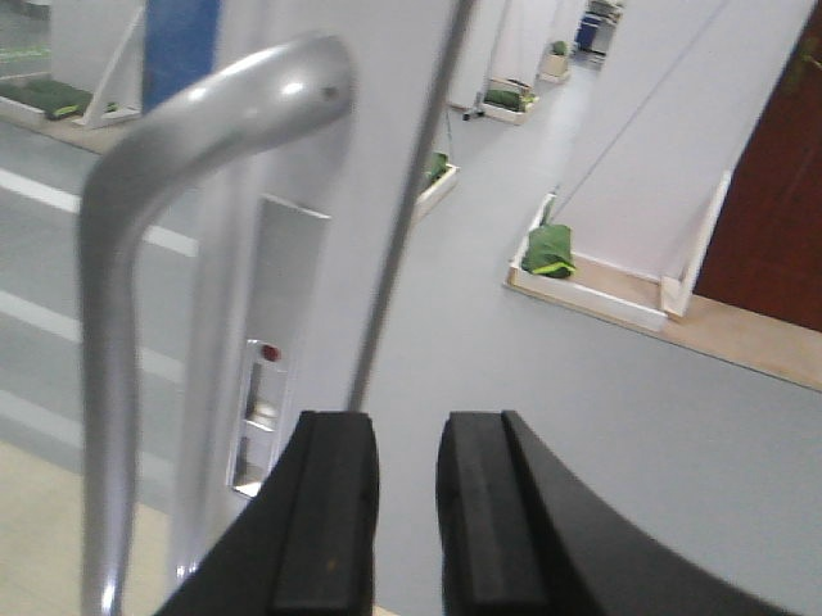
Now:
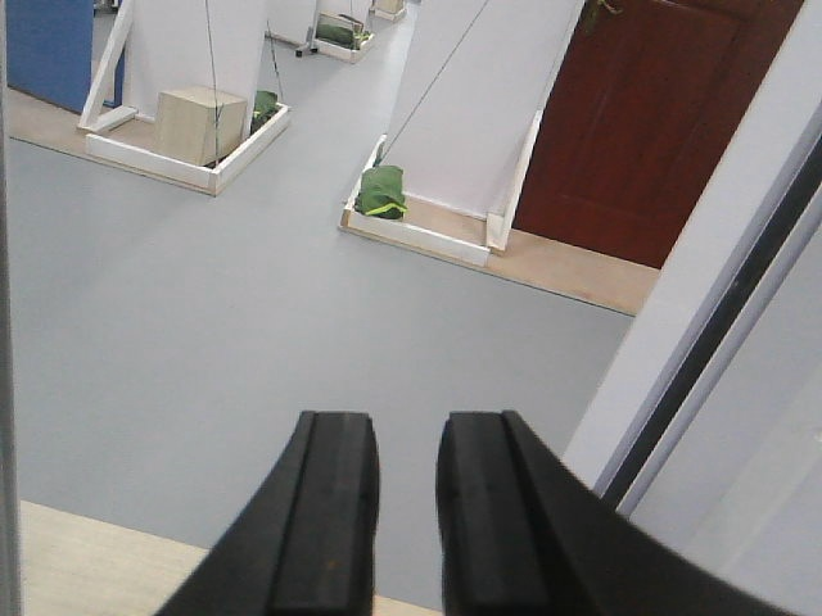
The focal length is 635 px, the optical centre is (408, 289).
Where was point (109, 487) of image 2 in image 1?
hidden
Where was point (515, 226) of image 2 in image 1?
[696, 291]
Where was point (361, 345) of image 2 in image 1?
[530, 408]
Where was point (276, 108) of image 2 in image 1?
[446, 168]
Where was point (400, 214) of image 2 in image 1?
[568, 274]
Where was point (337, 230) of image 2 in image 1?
[502, 288]
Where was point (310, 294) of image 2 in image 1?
[477, 351]
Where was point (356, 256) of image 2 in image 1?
[523, 314]
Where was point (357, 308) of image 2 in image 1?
[525, 369]
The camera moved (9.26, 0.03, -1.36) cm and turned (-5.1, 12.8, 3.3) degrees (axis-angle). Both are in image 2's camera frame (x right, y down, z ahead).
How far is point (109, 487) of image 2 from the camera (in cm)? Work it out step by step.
Same point in image 1: hidden, so can't triangulate
Depth by eye ≈ 130.8 cm
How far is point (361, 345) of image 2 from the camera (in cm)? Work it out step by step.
Same point in image 1: (530, 408)
Lens distortion: small
With the camera's turn undone = (530, 408) rotated by (5.1, -12.8, -3.3) degrees = (391, 346)
Disparity in x = 391 - 361 = 30 px
Pixels from centre = 391 - 408 = -17 px
Depth = (focal length × move right - pixels from centre × move ahead) / disparity = (635 × 9.26 - (-17) × (-1.36)) / 30 = (5880.1 - 23.12) / 30 = 5856.98 / 30 = 195.2 cm
